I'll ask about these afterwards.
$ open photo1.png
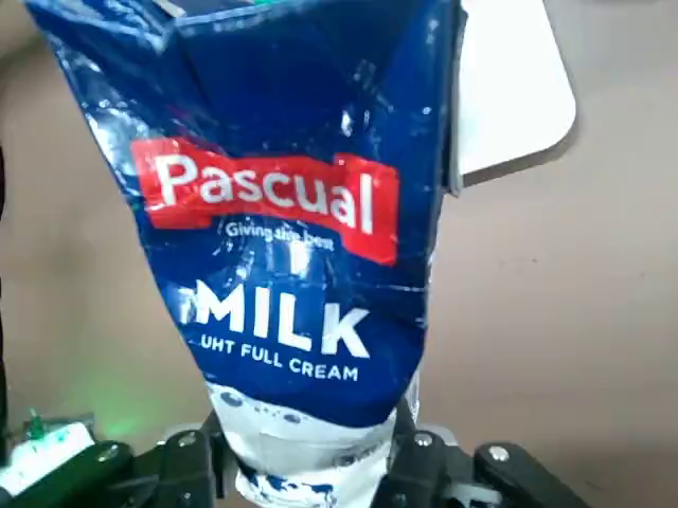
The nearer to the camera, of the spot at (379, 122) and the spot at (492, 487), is the spot at (379, 122).
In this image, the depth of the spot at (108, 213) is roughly 583mm.
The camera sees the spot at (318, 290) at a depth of 87mm.
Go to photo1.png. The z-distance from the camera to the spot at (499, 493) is 94mm.
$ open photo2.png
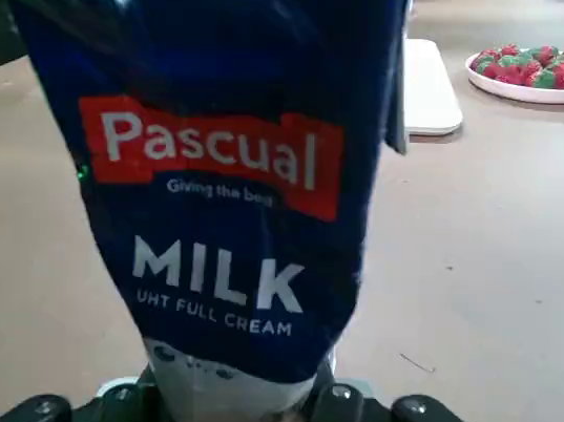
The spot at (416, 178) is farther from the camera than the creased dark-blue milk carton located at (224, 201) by 305mm.
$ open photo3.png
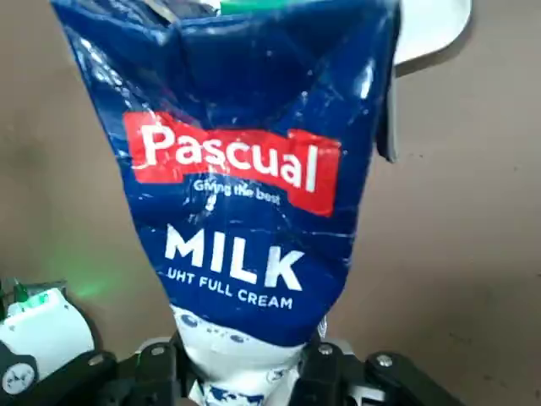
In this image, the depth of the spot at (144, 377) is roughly 93mm.
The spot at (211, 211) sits 87mm from the camera.
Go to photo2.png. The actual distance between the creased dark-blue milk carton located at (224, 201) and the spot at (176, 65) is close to 28mm.
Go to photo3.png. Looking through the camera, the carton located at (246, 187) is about 82mm away.
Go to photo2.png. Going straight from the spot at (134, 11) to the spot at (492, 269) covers 294mm.
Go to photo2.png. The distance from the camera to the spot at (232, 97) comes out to 74mm.
